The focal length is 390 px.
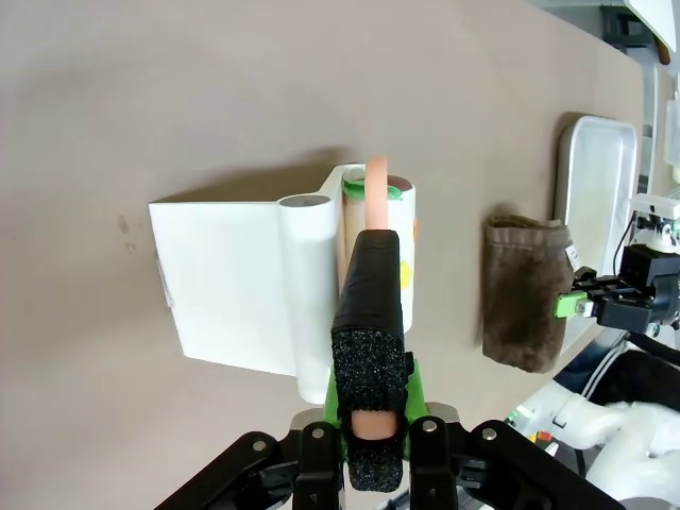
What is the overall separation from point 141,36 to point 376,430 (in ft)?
0.726

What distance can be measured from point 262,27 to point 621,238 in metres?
0.700

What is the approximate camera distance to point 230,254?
0.648 ft

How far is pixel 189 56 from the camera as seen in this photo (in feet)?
0.617

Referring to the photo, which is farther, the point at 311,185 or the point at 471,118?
the point at 471,118

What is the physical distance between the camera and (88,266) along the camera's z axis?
0.193m

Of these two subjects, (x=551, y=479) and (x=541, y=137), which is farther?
(x=541, y=137)

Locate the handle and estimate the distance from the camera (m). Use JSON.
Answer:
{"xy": [375, 190], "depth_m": 0.174}

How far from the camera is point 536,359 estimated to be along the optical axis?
0.363m

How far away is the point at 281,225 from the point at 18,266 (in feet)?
0.528

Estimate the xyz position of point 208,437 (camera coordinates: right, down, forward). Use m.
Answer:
(-0.105, 0.141, 0.275)

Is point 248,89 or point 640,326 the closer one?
point 248,89

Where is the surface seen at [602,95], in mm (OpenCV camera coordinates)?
(402, -253, 454)

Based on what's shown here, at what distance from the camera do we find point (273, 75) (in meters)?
0.218

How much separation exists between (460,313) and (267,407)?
0.221m

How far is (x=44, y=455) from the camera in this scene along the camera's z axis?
0.200m

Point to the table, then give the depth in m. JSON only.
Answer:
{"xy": [160, 96], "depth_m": 0.187}

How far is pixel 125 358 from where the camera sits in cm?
22.1

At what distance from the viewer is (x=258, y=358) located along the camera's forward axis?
0.219m
